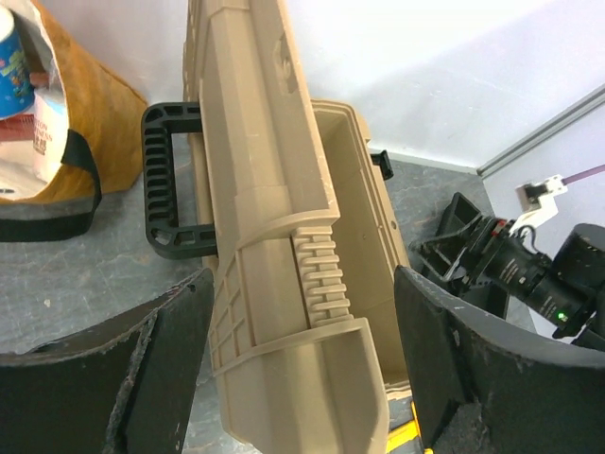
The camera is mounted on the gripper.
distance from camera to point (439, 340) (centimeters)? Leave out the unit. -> 9.7
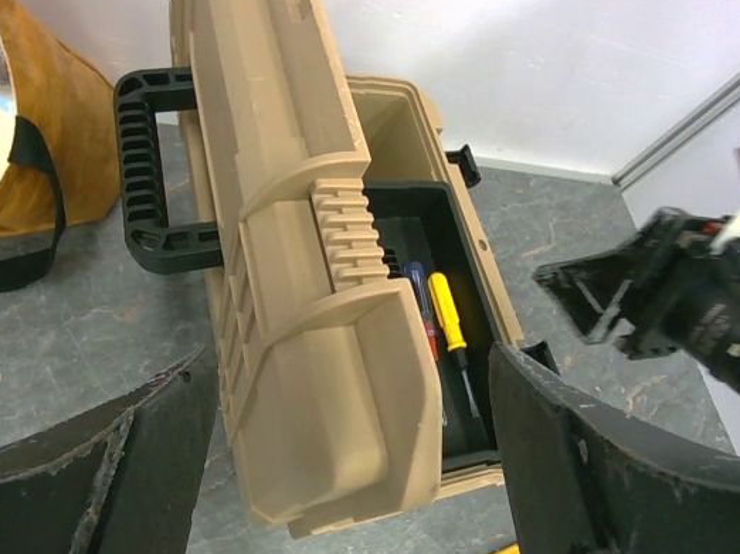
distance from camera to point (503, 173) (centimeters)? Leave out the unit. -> 92.6
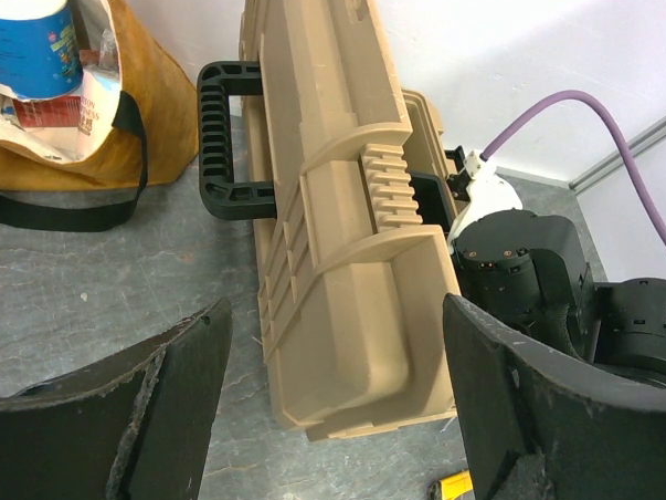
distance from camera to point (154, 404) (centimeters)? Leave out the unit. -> 8.9
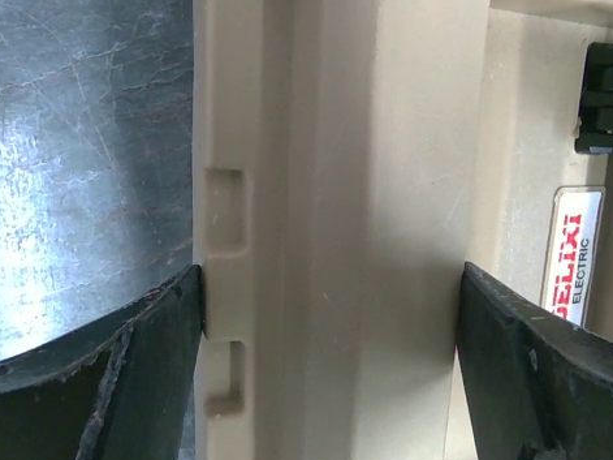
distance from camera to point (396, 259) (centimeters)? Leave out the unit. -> 12.2
